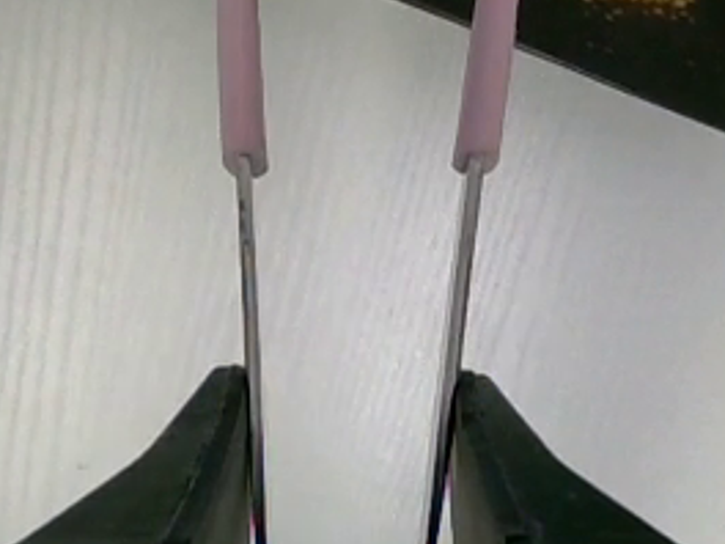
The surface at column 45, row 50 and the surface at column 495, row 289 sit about 138 millimetres from each other.
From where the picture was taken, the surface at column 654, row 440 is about 318 millimetres away.
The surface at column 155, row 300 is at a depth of 298 millimetres.
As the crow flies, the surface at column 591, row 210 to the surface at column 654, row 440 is 74 millimetres.
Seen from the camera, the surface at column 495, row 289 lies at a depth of 303 millimetres.
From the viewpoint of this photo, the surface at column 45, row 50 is 278 millimetres away.
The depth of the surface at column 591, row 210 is 298 millimetres.
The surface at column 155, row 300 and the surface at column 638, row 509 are 157 millimetres apart.
